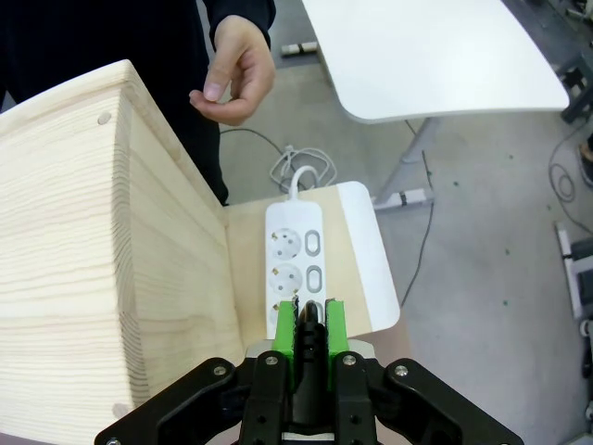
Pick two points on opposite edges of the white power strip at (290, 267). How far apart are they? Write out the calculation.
Actual span ≈ 6.7 cm
Opposite edges: (266, 268), (324, 267)
Span in the image = √((324 − 266)² + (268 − 267)²) = 58 px
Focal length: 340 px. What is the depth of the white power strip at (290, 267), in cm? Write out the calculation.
Distance from the camera = focal length × actual span ÷ span in the image = 340 × 6.7 ÷ 58 = 39.3 cm
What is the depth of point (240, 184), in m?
1.535
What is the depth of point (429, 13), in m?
0.642
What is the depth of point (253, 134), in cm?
160.3
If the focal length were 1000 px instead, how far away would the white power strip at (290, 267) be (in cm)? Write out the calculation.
Distance from the camera = focal length × actual span ÷ span in the image = 1000 × 6.7 ÷ 58 = 115.5 cm
